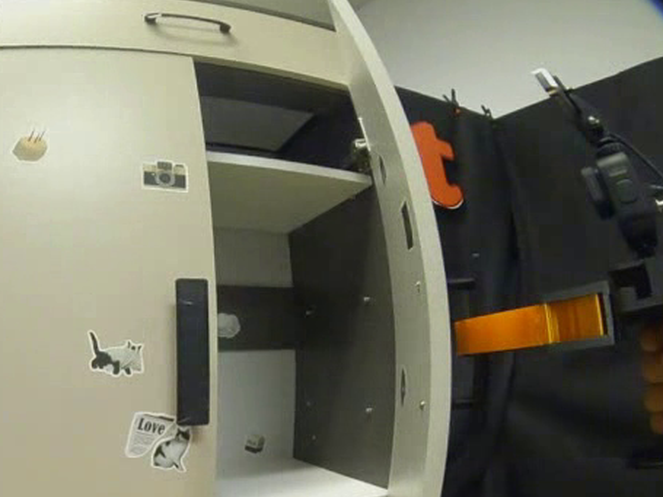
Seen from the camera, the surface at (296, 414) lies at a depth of 78.3 cm.
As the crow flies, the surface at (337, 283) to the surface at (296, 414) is 28.1 cm.
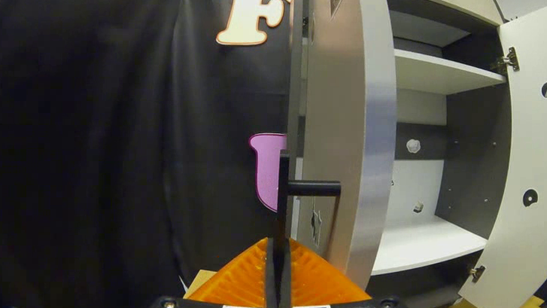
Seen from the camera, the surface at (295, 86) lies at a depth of 32.6 cm.
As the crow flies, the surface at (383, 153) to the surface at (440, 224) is 72.5 cm.
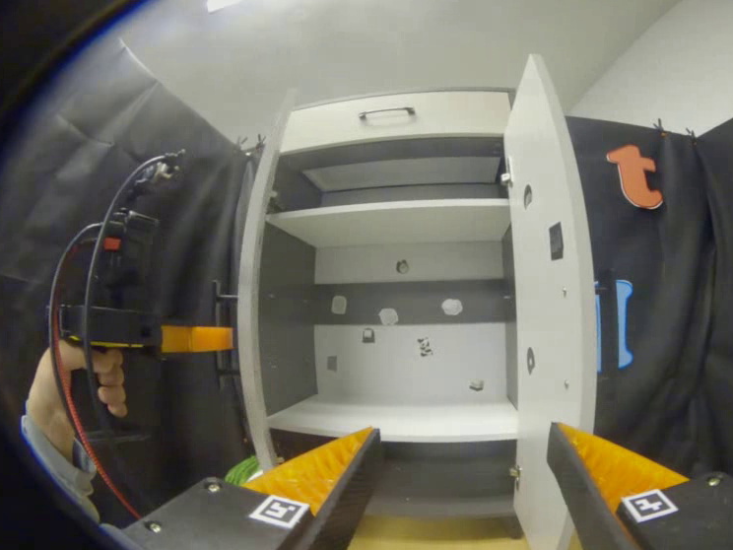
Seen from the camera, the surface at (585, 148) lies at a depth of 80.1 cm.
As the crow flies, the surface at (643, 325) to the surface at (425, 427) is 75.5 cm.
